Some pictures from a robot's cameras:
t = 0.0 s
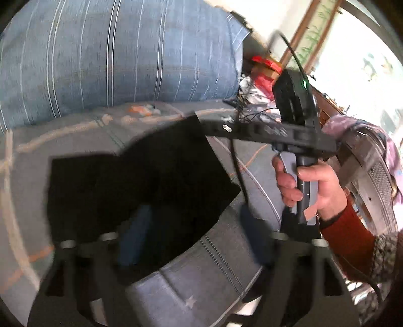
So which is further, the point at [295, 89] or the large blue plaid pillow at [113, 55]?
The large blue plaid pillow at [113, 55].
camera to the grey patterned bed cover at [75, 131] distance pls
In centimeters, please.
24.4 centimetres.
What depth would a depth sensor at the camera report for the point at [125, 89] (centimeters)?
35.0 centimetres.
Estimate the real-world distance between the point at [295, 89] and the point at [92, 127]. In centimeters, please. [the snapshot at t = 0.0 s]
35.5 centimetres.
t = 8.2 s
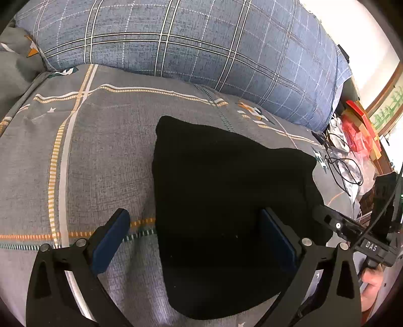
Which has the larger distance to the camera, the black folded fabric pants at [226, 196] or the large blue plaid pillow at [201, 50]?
The large blue plaid pillow.
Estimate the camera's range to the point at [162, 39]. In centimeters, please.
22.8 centimetres.
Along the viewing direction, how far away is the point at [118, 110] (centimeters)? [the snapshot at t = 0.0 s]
36.5 centimetres.
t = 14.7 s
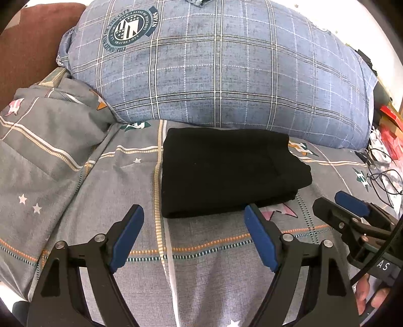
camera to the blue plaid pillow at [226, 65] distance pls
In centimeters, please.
31.5 centimetres.
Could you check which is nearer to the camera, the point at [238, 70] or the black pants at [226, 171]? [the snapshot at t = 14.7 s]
The black pants at [226, 171].
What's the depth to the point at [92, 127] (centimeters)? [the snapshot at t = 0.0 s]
26.7 centimetres.
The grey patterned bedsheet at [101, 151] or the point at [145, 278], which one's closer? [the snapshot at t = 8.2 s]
The point at [145, 278].
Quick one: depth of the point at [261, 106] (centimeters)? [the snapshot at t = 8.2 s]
41.9 centimetres.
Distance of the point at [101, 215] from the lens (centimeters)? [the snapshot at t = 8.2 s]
10.4 centimetres.
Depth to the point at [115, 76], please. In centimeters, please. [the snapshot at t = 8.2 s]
22.4 centimetres.
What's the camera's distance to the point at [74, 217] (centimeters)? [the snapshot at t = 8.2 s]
9.1 centimetres.
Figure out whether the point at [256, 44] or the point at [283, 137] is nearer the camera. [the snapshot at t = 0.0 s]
The point at [283, 137].
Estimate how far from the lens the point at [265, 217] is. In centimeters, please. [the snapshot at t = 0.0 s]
26.9 centimetres.
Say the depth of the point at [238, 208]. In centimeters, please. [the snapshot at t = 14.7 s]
20.1 centimetres.
